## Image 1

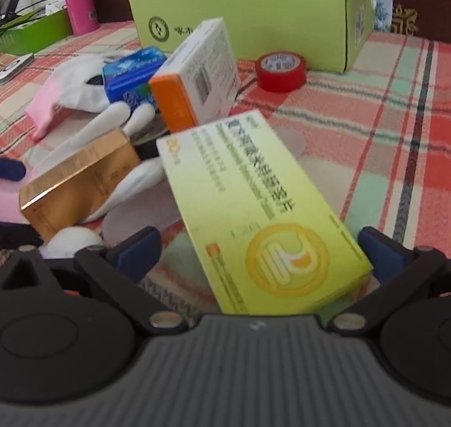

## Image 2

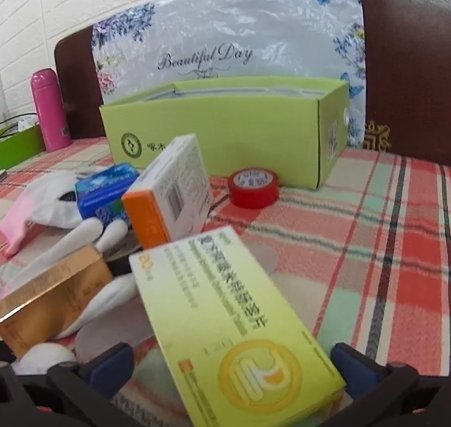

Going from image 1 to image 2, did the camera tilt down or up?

up

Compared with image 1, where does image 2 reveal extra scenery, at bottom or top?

top

